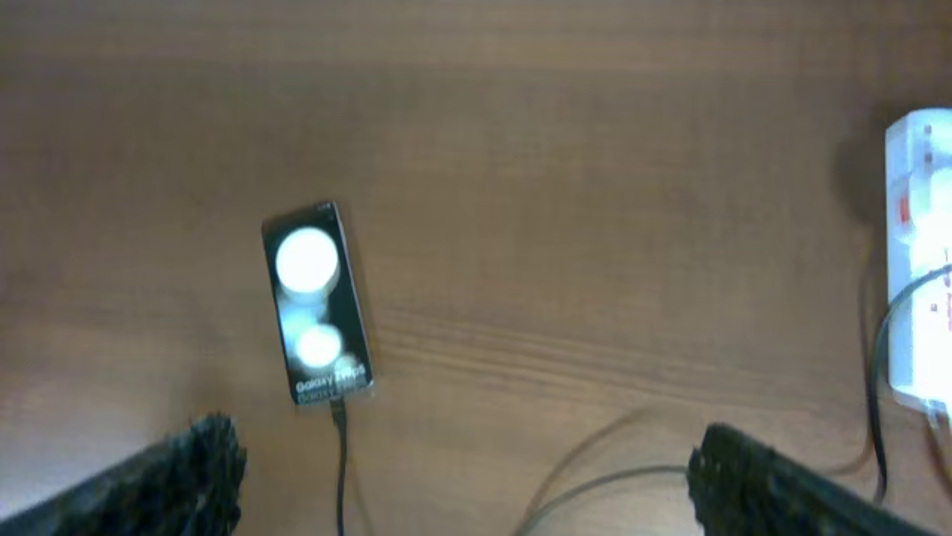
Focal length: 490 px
1. Along the approach axis only, how far from the fingertips to the phone seen at (325,347)?
25.9 cm
2. Is the phone seen at (325,347) on the gripper's right or left side?
Left
